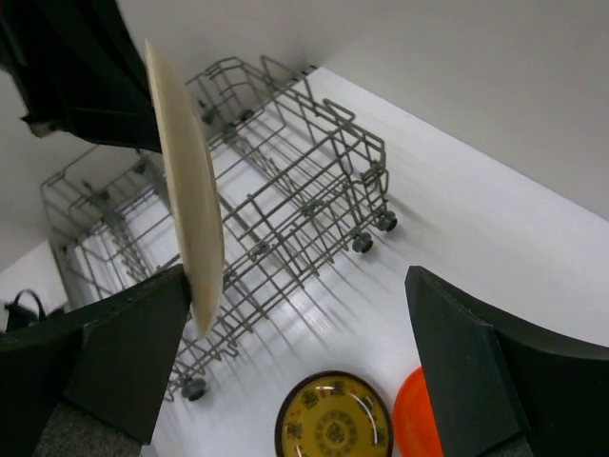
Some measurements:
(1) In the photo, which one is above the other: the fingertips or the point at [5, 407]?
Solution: The fingertips.
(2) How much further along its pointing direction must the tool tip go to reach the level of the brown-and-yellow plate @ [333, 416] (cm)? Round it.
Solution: 4cm.
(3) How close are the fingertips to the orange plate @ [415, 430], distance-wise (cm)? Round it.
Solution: 40cm.
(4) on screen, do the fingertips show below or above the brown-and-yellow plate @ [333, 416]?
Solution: Above.
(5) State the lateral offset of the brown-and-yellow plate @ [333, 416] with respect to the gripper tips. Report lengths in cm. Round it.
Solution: Right 3cm.
